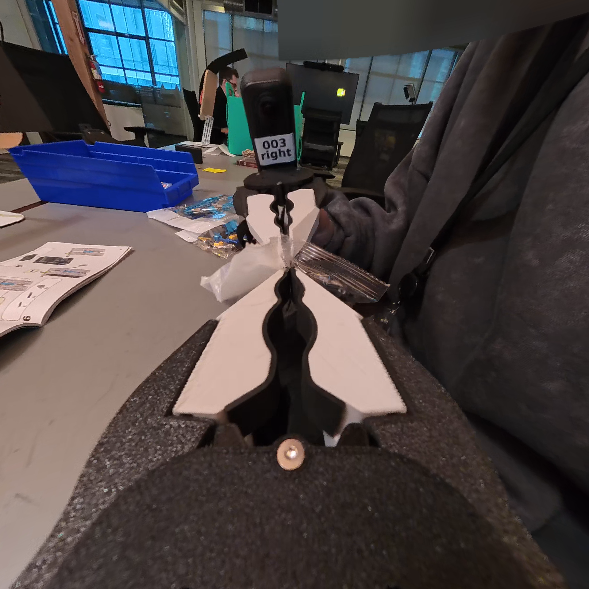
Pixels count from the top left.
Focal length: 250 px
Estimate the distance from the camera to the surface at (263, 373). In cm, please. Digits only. 7.3
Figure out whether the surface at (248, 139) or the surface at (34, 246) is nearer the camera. surface at (34, 246)
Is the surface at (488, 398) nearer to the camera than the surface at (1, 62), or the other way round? surface at (488, 398)
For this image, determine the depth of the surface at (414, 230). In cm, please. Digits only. 28.0
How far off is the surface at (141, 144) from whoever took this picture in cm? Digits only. 121.8
